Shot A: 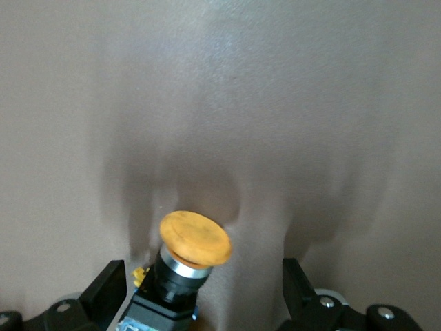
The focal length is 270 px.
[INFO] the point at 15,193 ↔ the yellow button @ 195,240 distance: 11.5 centimeters
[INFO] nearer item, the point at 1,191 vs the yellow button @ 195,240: the yellow button @ 195,240
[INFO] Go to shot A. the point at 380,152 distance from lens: 13.9 centimeters
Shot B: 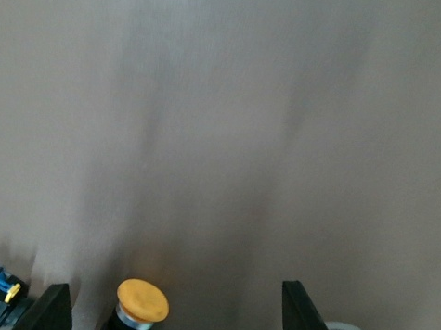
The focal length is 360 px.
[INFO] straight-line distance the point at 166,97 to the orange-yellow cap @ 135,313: 14.3 centimeters
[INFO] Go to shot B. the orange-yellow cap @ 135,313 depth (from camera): 23.0 centimeters
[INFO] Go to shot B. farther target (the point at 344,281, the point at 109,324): the point at 344,281
